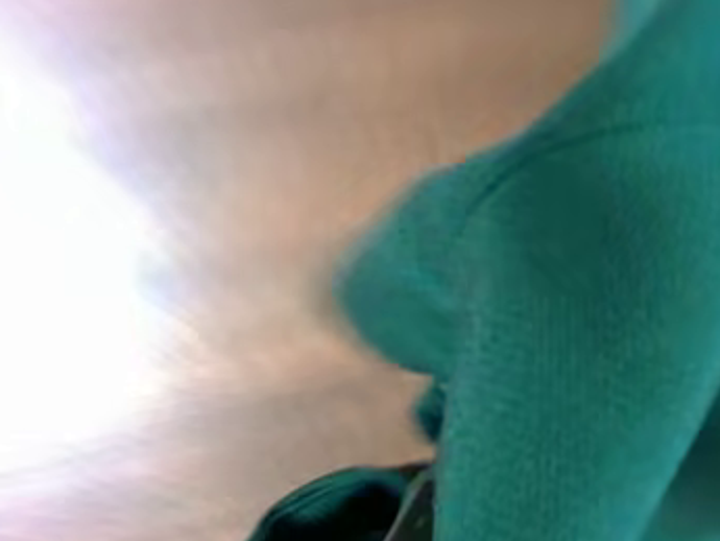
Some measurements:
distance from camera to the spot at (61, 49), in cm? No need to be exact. 31cm
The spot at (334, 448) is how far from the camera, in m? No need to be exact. 0.32m
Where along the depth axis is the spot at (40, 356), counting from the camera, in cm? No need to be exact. 31cm
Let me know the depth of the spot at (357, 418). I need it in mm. 317mm
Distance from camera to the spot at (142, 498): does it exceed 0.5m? no
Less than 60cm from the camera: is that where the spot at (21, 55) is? yes
